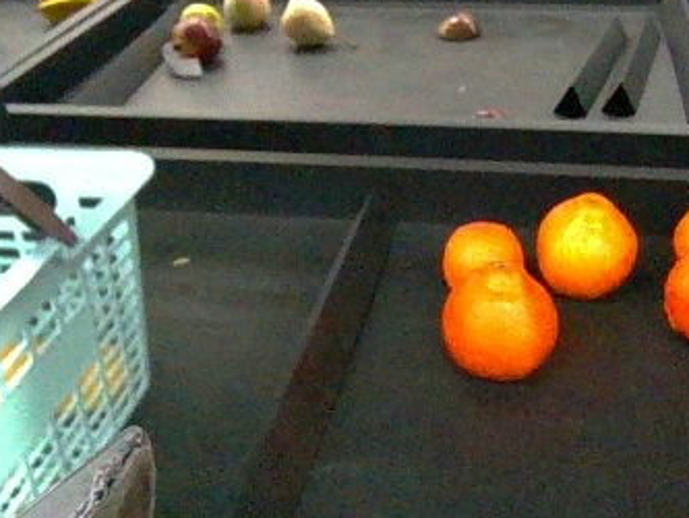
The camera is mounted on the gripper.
Q1. Camera distance of the spot at (582,336)?
A1. approximately 28.7in

Q2. Estimate the camera's range to the spot at (317,336).
A2. approximately 26.3in

Q3. Would the spot at (116,247) be more than 12in from the camera in this shot? Reply YES or NO.
A3. YES

Q4. Tell me whether the spot at (139,438) is closer to the camera than the spot at (303,394). Reply YES or NO.
A4. YES

Q5. Need depth of the spot at (361,411) from the camera.
A5. approximately 26.9in

Q6. I need the actual distance from the spot at (414,467) to the spot at (582,336), not the on-screen one.
A6. approximately 8.3in

Q7. How far is the spot at (116,247) to the spot at (139,438)?
A7. approximately 20.4in

Q8. In this picture, how far from the camera is the spot at (414,467)?
A8. approximately 24.8in

